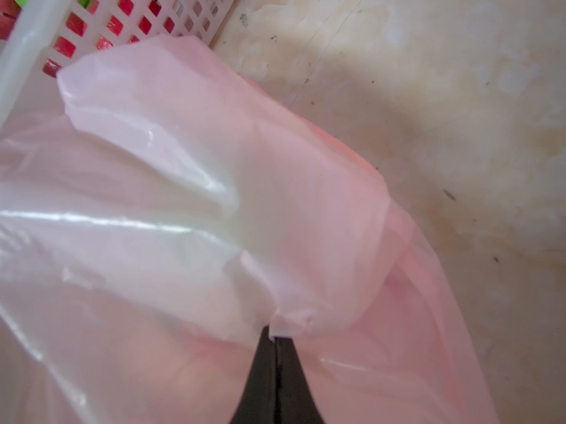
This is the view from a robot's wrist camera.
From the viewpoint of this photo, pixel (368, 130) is 14.4 cm away.
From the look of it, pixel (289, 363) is 7.4 cm from the camera.
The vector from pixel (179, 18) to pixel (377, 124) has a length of 12.8 cm.
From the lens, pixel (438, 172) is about 13.3 cm away.
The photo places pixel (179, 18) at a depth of 13.3 cm.
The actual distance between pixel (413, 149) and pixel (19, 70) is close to 18.2 cm.
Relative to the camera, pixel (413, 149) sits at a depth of 13.7 cm.
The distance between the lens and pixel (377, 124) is 14.3 cm.
